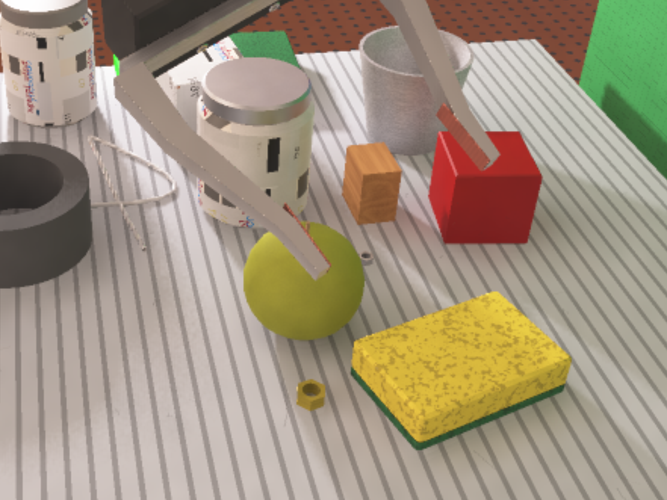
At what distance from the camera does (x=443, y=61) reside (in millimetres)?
376

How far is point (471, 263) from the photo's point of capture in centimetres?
73.9

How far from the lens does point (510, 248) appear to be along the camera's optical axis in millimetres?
757

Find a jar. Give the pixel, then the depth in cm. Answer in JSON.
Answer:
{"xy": [257, 132], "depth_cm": 69.6}

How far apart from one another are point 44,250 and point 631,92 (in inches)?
23.42

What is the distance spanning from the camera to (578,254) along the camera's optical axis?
757 millimetres

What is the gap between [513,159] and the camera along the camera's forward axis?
739 millimetres

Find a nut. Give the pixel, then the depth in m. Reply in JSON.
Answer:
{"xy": [310, 388], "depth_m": 0.622}

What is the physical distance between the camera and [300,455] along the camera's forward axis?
0.58 metres

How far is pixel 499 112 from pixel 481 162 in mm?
556

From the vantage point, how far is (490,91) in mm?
943

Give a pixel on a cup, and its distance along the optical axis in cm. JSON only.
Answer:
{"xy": [401, 94], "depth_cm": 80.3}

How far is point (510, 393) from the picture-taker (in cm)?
61.2

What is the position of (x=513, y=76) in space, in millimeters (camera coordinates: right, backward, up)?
(164, -970, 160)

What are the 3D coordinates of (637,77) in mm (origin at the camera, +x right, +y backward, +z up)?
(280, -991, 161)
